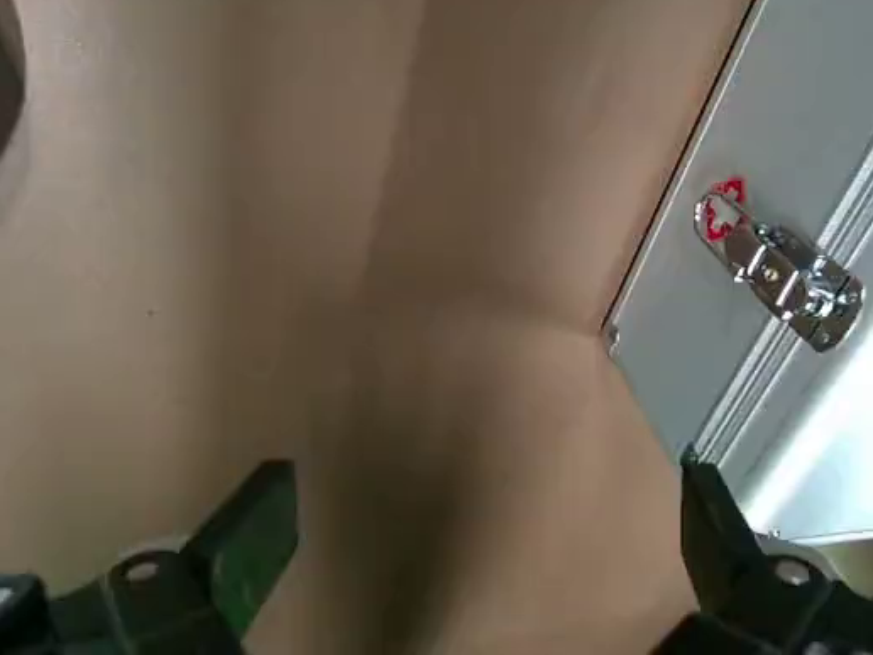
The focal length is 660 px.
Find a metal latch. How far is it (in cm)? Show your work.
Pixel: (782, 264)
Edge pixels: (753, 290), (801, 235)
Span in pixels = sqrt((801 - 753)^2 + (290 - 235)^2) = 73 px
True span: about 3.0 cm
Distance from the camera = focal length * true span / span in pixels = 660 * 3.0 / 73 = 27.1 cm
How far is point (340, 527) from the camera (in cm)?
44.3
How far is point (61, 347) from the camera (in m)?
0.31
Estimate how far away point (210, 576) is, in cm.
10.6
